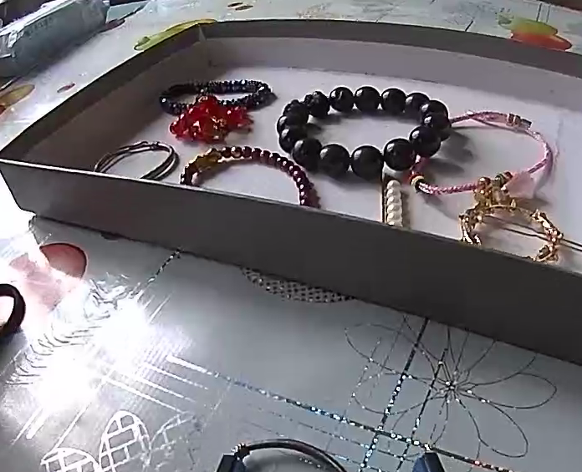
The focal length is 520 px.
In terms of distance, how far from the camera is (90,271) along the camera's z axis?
0.215 metres

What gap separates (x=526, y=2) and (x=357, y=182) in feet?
1.328

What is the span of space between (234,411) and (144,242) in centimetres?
10.2

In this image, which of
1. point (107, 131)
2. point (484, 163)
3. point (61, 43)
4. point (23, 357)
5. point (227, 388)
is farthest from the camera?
point (61, 43)

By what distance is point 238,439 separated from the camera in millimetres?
142

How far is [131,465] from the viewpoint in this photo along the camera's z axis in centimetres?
13.9

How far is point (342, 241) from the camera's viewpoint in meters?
0.160

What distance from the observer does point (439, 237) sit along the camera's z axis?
0.141m

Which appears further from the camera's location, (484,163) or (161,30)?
(161,30)

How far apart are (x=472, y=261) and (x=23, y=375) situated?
164mm

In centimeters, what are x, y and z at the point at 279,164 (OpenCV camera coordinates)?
(-0.6, -3.4, 24.7)

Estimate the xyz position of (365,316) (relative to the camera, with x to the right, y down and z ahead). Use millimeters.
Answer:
(25, 27, 172)

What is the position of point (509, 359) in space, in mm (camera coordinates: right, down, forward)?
(69, 37, 149)

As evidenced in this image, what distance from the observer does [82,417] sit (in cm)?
15.6

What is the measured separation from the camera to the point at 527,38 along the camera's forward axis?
38.4 cm

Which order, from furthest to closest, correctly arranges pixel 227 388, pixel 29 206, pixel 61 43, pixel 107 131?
pixel 61 43 > pixel 107 131 > pixel 29 206 > pixel 227 388

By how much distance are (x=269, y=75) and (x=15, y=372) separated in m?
0.251

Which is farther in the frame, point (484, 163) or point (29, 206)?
point (29, 206)

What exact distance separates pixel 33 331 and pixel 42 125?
133 millimetres

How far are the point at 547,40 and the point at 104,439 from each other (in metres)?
0.431

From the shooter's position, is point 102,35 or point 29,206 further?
point 102,35

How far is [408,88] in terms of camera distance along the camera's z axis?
11.87 inches

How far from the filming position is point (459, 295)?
0.498 ft
